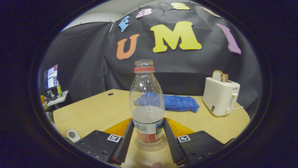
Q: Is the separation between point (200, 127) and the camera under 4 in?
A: No
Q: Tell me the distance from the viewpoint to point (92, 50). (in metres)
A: 0.685 m
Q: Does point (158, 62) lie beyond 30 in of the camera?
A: No
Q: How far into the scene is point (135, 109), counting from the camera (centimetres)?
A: 10.3 cm
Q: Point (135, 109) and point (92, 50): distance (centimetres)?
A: 113.1 cm
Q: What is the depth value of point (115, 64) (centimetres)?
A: 73.0 cm
